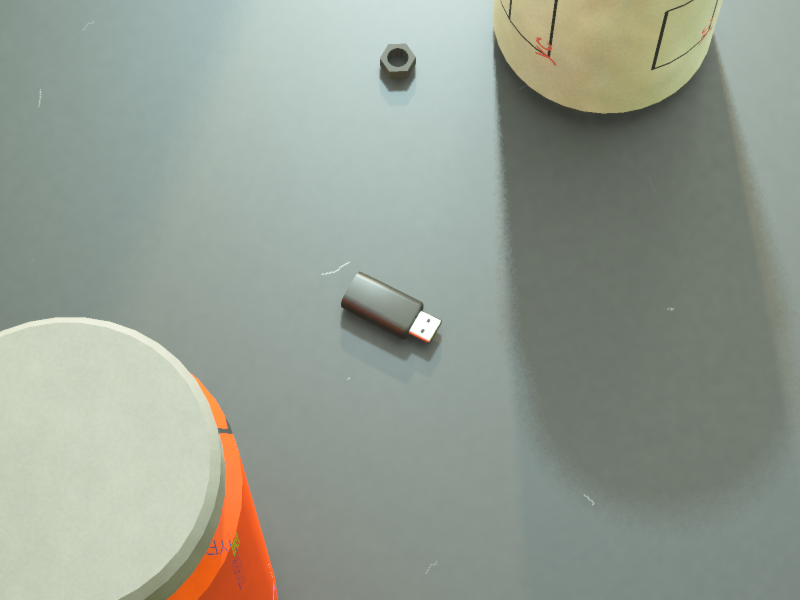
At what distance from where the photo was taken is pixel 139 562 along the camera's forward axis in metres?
0.373

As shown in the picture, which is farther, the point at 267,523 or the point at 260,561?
the point at 267,523

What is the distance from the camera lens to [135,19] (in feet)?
1.914

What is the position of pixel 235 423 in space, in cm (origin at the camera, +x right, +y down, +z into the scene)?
(-4.7, 3.5, 53.3)

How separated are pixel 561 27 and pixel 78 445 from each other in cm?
21.0

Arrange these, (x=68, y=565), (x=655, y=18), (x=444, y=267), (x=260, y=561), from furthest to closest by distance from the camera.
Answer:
(x=444, y=267) > (x=655, y=18) > (x=260, y=561) > (x=68, y=565)

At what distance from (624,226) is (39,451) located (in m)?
0.230

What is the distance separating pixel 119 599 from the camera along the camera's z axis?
37.0 centimetres

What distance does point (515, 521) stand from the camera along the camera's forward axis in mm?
522

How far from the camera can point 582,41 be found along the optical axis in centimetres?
52.7

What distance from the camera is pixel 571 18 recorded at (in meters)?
0.518

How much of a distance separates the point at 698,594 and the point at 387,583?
3.39 inches

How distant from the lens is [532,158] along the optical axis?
0.564m

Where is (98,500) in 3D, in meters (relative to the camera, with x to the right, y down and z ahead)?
(-0.061, 0.041, 0.378)

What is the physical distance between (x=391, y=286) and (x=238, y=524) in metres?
0.163

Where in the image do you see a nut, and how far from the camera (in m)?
(395, 52), 0.575 m

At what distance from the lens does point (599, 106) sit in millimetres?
559

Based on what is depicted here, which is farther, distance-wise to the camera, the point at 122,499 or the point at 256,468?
the point at 256,468
